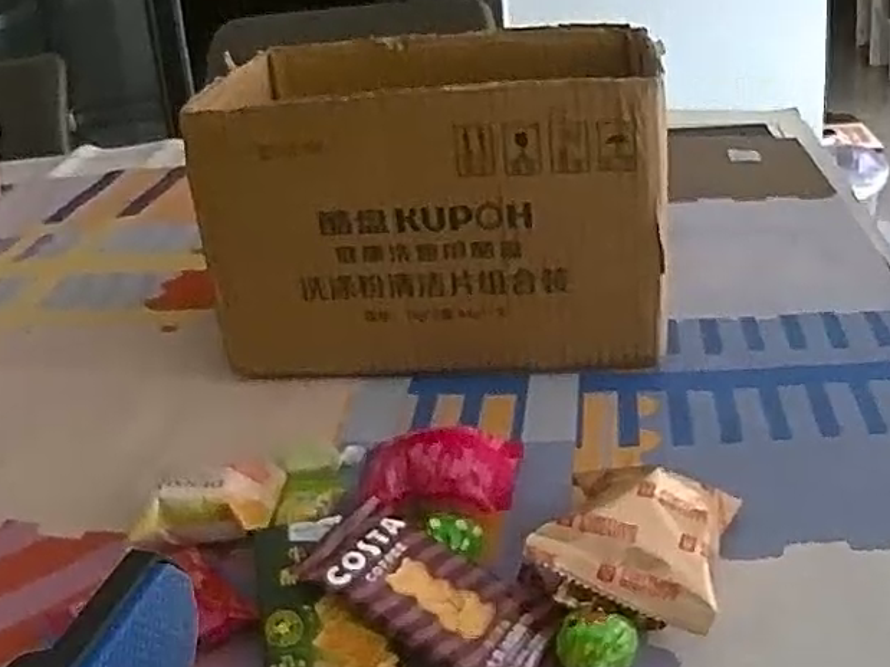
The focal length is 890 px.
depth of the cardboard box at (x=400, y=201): 405 millimetres.
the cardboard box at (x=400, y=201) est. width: 228 millimetres.
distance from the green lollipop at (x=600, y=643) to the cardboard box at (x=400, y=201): 224 millimetres.
